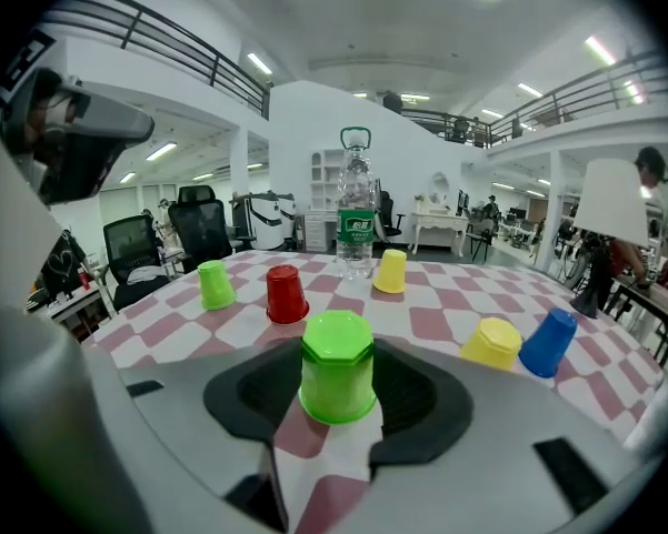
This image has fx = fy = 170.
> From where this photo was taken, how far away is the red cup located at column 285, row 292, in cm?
24.2
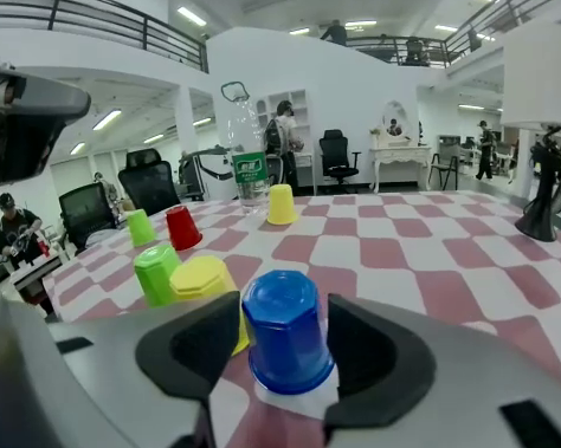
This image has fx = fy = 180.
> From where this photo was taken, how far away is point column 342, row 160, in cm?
294.0
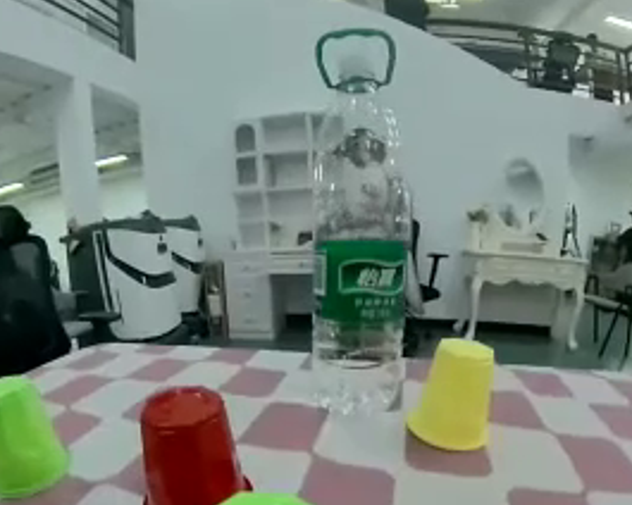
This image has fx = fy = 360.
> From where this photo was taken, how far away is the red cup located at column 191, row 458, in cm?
15.7
